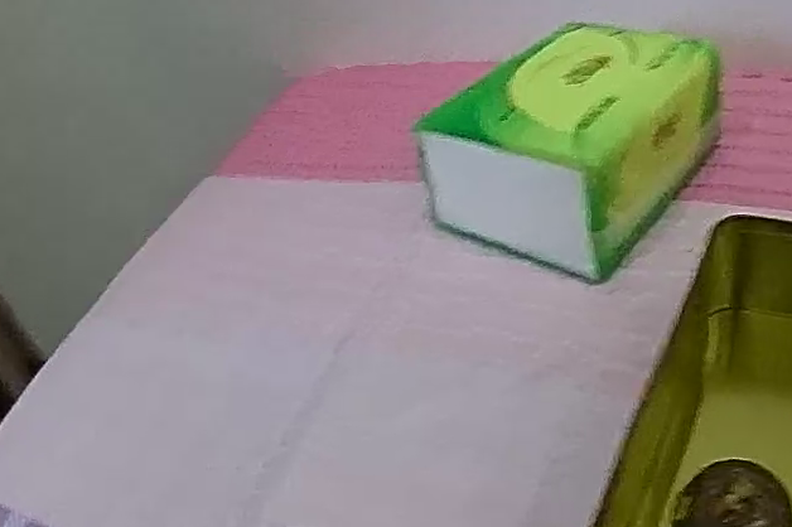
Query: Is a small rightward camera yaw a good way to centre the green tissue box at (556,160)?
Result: yes
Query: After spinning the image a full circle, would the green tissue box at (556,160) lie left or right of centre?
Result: right
